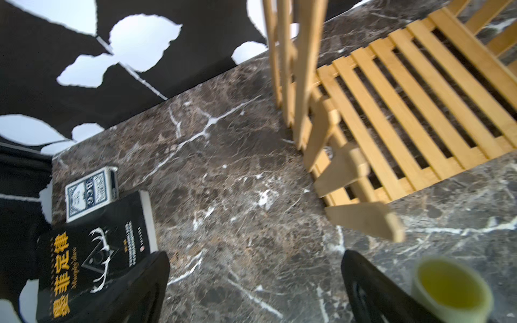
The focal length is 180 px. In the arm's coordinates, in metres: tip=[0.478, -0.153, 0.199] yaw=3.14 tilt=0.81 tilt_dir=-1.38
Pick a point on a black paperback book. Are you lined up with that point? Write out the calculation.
Black paperback book: at (90, 251)
Going straight down, the gripper lands at: (278, 235)
Offset right in the image ≈ -0.305 m
Offset up in the image ≈ -0.025 m
Image right, in the arm's axes = (cos(yaw), sin(yaw)) = (cos(3.14), sin(3.14)) = (-1.000, 0.002)
Image up, in the arm's axes = (-sin(yaw), cos(yaw)) = (-0.002, -1.000)
Move = offset right · image right + offset up · image up = -0.305 · (-1.000, 0.002) + (-0.025) · (-0.002, -1.000) = (0.305, 0.024) m
Goal = tip + move = (0.478, -0.153) + (0.305, 0.024) = (0.783, -0.129) m
Distance to move = √(0.305² + 0.024²) = 0.306 m
Lined up (within 0.02 m)? 0.306 ≥ 0.02, so no
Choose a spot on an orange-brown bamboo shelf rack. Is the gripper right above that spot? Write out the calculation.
Orange-brown bamboo shelf rack: at (361, 213)
Going straight down, the gripper lands at: (278, 235)
Offset right in the image ≈ 0.071 m
Offset up in the image ≈ 0.022 m
Image right, in the arm's axes = (cos(yaw), sin(yaw)) = (cos(3.14), sin(3.14)) = (-1.000, 0.002)
Image up, in the arm's axes = (-sin(yaw), cos(yaw)) = (-0.002, -1.000)
Move = offset right · image right + offset up · image up = 0.071 · (-1.000, 0.002) + 0.022 · (-0.002, -1.000) = (-0.071, -0.022) m
Goal = tip + move = (0.478, -0.153) + (-0.071, -0.022) = (0.407, -0.175) m
Distance to move = √((-0.071)² + (-0.022)²) = 0.074 m
Lined up (within 0.02 m)? 0.074 ≥ 0.02, so no
